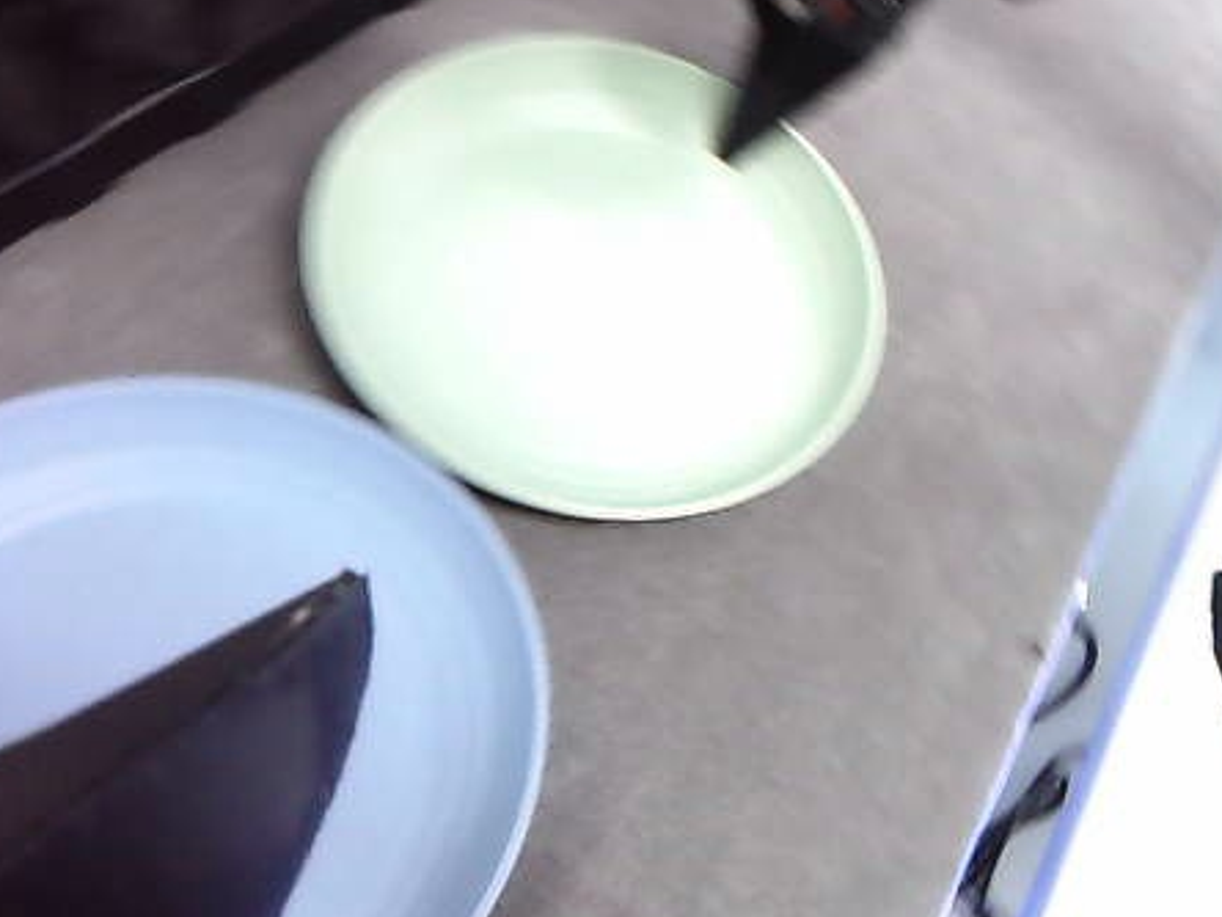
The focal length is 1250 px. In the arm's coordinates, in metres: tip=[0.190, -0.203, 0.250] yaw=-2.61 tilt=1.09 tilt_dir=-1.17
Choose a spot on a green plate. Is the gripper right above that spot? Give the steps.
Green plate: pixel (604, 318)
Spot straight below the gripper: below the image
Error right in the image ≈ -0.017 m
Error up in the image ≈ 0.245 m
Image right, in the arm's axes = (cos(yaw), sin(yaw)) = (cos(-2.61), sin(-2.61)) = (-0.862, -0.507)
Image up, in the arm's axes = (-sin(yaw), cos(yaw)) = (0.507, -0.862)
Move = error right × image right + error up × image up = -0.017 × (-0.862, -0.507) + 0.245 × (0.507, -0.862) = (0.139, -0.203) m
Target = tip + move = (0.190, -0.203) + (0.139, -0.203) = (0.329, -0.406) m
Length of the move = √(0.139² + (-0.203)²) = 0.246 m
Lined up (within 0.02 m)? 0.246 ≥ 0.02, so no
